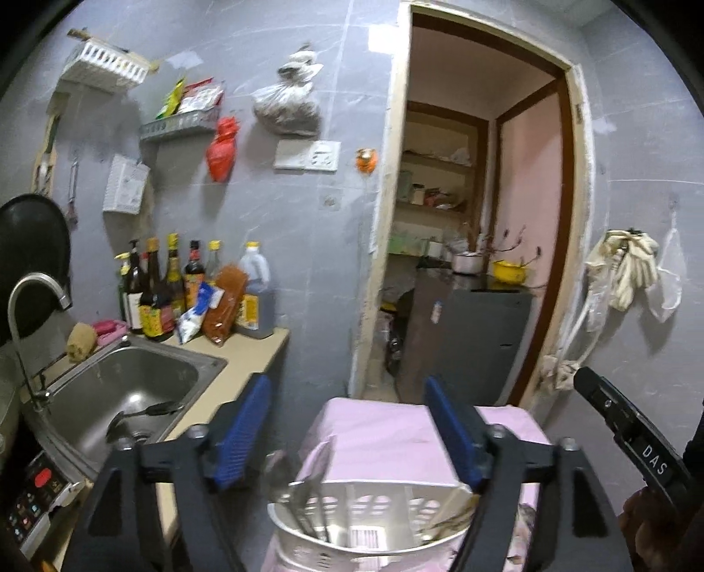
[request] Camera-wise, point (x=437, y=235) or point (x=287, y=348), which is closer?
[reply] point (x=287, y=348)
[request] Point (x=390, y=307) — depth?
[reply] 78.0 inches
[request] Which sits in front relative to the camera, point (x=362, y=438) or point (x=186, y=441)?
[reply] point (x=186, y=441)
